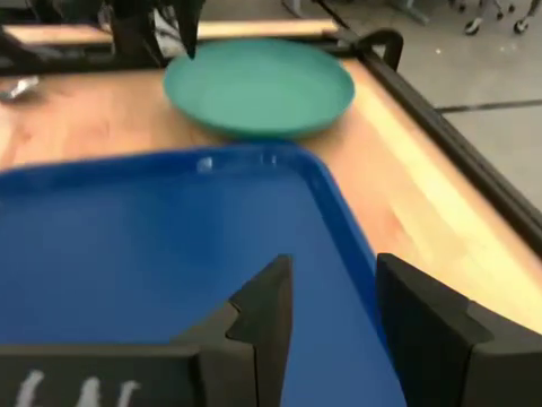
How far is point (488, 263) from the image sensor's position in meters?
0.32

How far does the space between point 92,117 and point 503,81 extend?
9.725ft

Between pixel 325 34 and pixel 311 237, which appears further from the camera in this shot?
pixel 325 34

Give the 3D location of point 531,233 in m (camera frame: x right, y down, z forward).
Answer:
(0.257, 0.029, 0.337)

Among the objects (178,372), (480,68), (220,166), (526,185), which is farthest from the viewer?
(480,68)

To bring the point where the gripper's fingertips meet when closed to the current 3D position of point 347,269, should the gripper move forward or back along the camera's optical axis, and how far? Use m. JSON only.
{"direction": "forward", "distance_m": 0.208}

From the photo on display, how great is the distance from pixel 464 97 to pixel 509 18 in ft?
6.71

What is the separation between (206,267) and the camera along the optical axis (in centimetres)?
31.5

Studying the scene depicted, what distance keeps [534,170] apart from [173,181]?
2.10 metres

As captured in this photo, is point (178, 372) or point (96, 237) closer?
point (178, 372)

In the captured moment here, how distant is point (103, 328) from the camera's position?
27.4 centimetres

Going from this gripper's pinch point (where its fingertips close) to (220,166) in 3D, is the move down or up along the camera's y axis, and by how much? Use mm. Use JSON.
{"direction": "up", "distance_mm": 59}

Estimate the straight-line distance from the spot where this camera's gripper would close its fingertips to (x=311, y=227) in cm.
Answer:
24.4

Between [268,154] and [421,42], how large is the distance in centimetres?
318.6

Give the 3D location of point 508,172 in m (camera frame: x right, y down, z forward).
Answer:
(1.250, -0.164, 1.809)

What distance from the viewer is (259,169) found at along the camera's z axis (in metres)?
0.41

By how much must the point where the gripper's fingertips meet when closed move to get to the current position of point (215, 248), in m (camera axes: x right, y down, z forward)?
(-0.068, 0.021, 0.221)

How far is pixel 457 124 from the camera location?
2110 millimetres

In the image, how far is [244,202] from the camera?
1.216ft

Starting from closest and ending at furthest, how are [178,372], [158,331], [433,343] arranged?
[178,372], [433,343], [158,331]

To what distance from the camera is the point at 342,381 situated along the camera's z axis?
0.821 ft

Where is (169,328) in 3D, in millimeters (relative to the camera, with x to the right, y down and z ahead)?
(-75, 93, 275)

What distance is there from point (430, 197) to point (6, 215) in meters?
0.42

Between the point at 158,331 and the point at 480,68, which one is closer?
the point at 158,331

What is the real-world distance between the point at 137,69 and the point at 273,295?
570 millimetres

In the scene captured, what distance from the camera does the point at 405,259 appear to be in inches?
12.83

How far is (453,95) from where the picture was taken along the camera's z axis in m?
2.38
